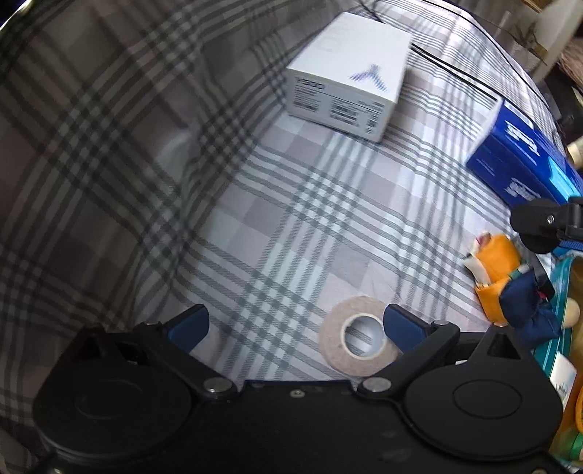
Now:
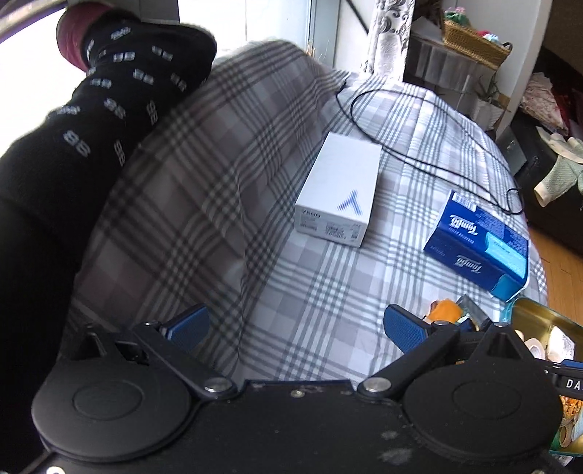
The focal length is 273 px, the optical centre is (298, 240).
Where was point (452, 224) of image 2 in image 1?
[510, 133]
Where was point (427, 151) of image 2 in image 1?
[464, 62]
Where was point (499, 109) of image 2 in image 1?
[535, 57]
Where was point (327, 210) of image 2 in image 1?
[334, 79]
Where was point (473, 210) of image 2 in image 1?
[530, 126]
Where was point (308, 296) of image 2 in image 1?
[294, 202]
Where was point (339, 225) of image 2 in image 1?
[351, 103]
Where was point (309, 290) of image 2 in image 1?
[298, 193]
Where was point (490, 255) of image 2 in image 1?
[555, 187]
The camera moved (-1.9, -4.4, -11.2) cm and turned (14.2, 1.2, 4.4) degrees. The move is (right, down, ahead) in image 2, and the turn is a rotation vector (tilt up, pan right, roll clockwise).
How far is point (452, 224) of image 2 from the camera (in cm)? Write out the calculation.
In image 1: (510, 133)
Lens distortion: too large to triangulate
Depth by eye ≈ 31.2 cm
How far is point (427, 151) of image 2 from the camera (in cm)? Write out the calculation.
In image 1: (464, 62)
Lens distortion: too large to triangulate
Depth by eye ≈ 49.8 cm
